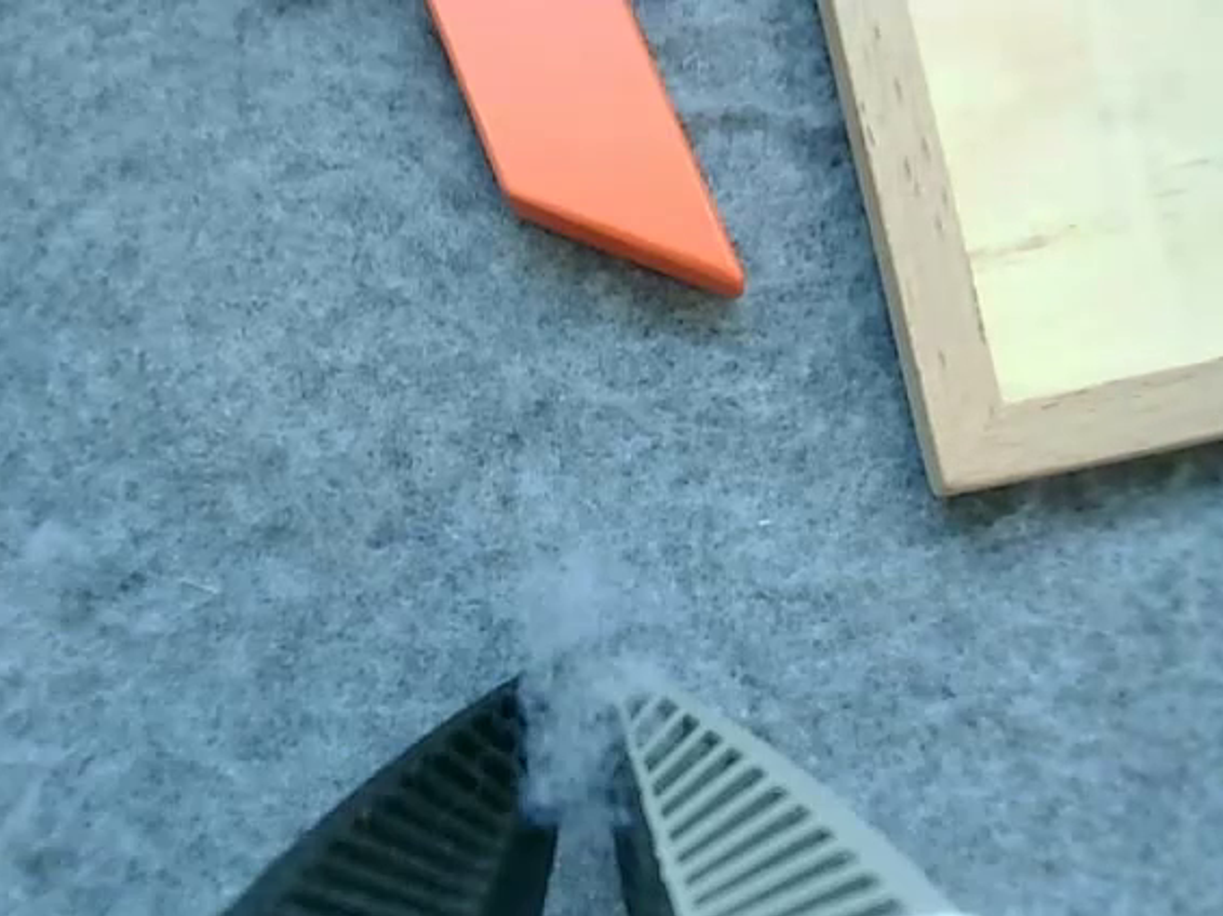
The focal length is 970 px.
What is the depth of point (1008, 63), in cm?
12.9
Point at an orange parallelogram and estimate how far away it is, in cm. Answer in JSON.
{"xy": [588, 150], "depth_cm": 12.7}
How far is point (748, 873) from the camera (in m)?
0.086
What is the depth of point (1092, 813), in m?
0.122
